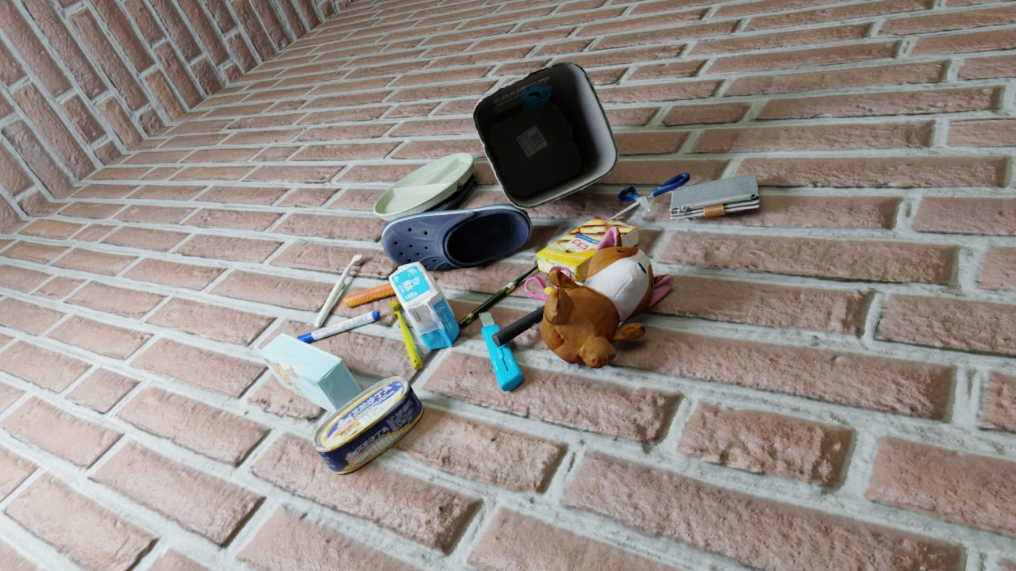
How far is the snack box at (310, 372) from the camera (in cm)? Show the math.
Opposite edges: (265, 346), (356, 396)
True size across the line of sight: about 15.4 cm
Size in pixels = sqrt((356 - 265)^2 + (396 - 346)^2) = 104 px
Focal length: about 730 px
Distance = focal length * true size / size in pixels = 730 * 15.4 / 104 = 108.1 cm
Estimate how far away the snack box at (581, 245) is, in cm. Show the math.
Opposite edges: (545, 272), (626, 224)
True size across the line of sight: about 14.4 cm
Size in pixels = sqrt((626 - 545)^2 + (272 - 224)^2) = 94 px
Distance = focal length * true size / size in pixels = 730 * 14.4 / 94 = 111.8 cm
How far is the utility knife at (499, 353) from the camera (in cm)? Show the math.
Opposite edges: (485, 312), (513, 389)
True size across the line of sight: about 11.6 cm
Size in pixels = sqrt((513 - 485)^2 + (389 - 312)^2) = 82 px
Distance = focal length * true size / size in pixels = 730 * 11.6 / 82 = 103.3 cm
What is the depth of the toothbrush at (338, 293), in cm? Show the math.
Opposite edges: (360, 253), (315, 328)
True size across the line of sight: about 15.7 cm
Size in pixels = sqrt((360 - 315)^2 + (328 - 253)^2) = 87 px
Distance = focal length * true size / size in pixels = 730 * 15.7 / 87 = 131.7 cm
